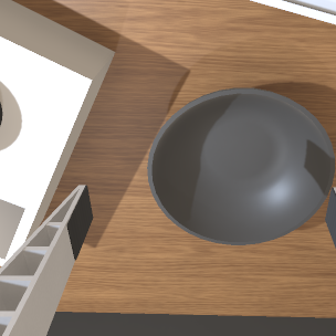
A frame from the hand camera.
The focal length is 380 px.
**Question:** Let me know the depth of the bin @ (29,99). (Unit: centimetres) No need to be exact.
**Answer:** Roughly 28 centimetres from the viewpoint.

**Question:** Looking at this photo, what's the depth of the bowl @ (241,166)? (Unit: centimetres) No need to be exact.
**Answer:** Approximately 29 centimetres.

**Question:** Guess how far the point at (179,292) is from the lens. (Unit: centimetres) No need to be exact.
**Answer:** It's 38 centimetres away.

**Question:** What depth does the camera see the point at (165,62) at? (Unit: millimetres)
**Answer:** I'd estimate 252 millimetres.

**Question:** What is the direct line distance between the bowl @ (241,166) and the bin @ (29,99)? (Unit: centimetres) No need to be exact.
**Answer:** roughly 16 centimetres

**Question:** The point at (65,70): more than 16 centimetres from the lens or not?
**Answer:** yes

